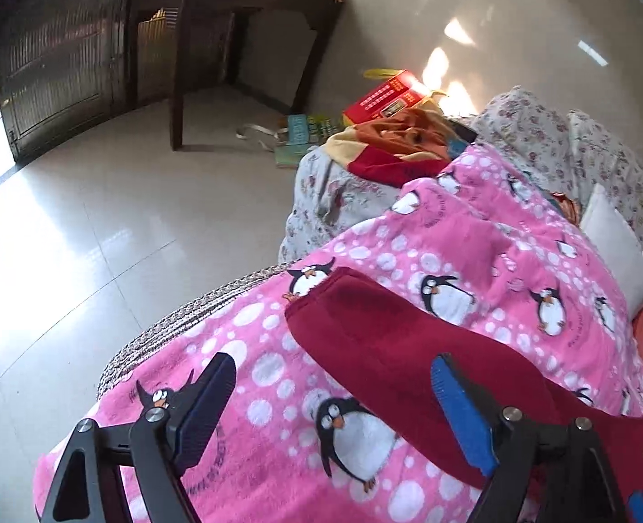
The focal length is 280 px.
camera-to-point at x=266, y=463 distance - 115mm
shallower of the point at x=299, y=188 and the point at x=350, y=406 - The point at x=350, y=406
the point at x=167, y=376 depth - 142mm
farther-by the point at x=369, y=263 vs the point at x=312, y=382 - 87mm
